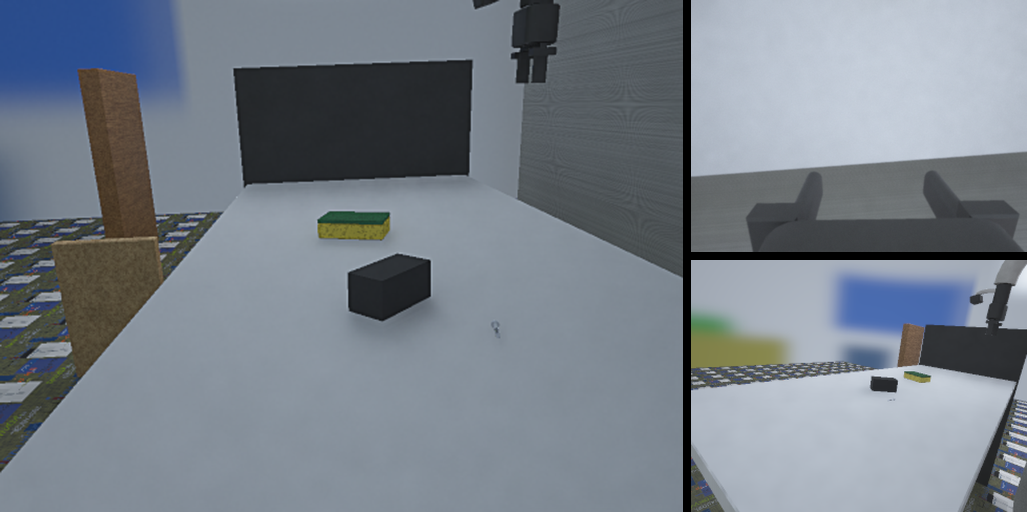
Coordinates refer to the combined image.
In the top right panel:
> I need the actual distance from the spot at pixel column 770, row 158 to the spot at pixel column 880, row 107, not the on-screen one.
8.8 in.
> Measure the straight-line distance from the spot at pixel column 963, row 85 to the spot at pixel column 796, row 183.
21.5 in.
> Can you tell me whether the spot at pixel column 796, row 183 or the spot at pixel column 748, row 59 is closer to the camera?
The spot at pixel column 748, row 59.
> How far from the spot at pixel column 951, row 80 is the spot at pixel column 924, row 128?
3.8 in.
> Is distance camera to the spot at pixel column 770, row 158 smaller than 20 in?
Yes.
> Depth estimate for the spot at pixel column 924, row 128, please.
13.8 in.
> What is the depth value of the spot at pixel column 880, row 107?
13.2 in.
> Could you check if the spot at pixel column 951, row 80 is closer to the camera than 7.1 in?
No.
